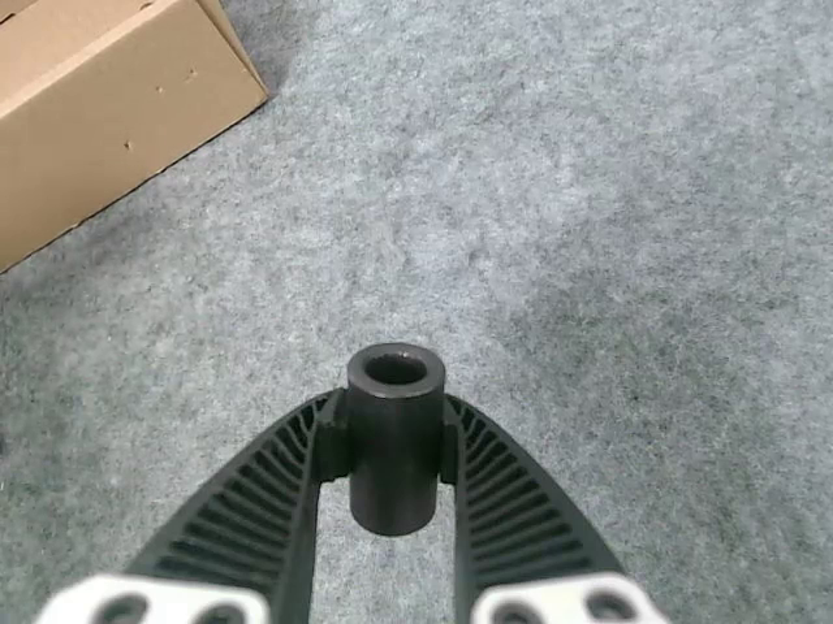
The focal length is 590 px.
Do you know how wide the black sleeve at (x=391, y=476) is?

0.8 inches

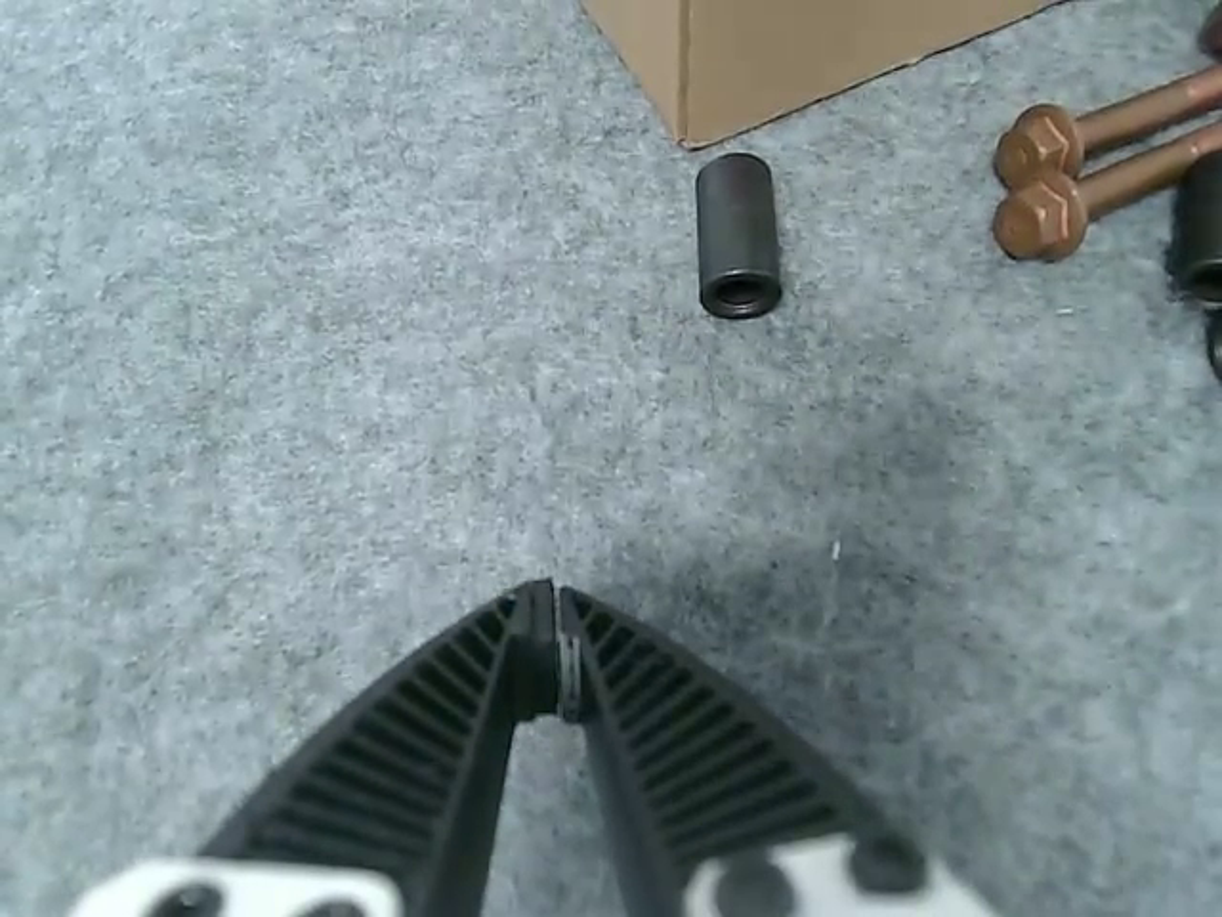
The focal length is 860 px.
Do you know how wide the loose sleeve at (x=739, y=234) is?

0.7 inches

